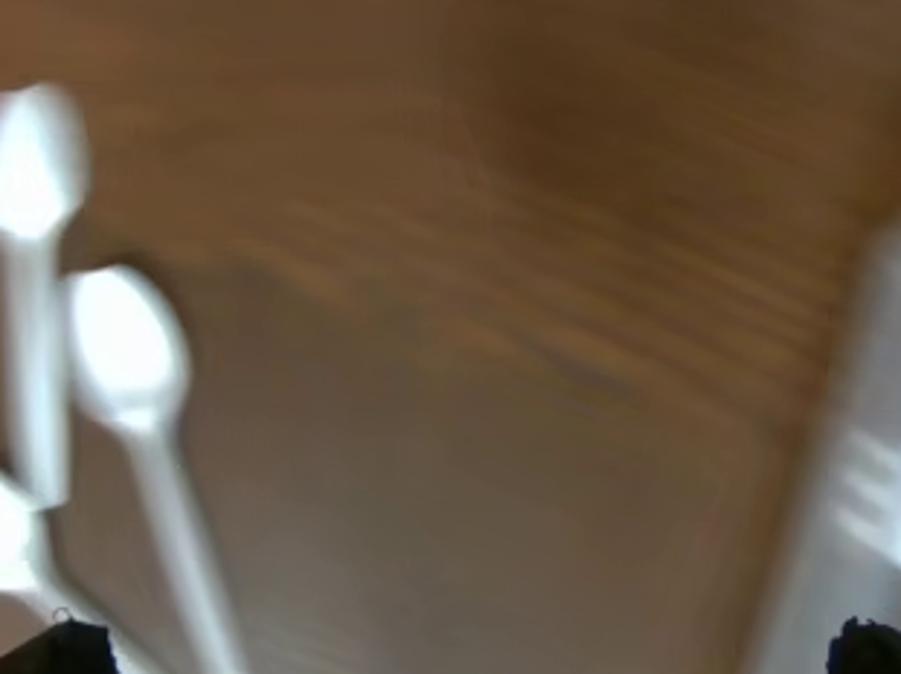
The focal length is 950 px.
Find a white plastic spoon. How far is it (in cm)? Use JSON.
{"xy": [27, 149], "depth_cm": 37.6}
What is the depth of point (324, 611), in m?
0.368
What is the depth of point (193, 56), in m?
0.385
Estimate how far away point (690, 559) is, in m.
0.375
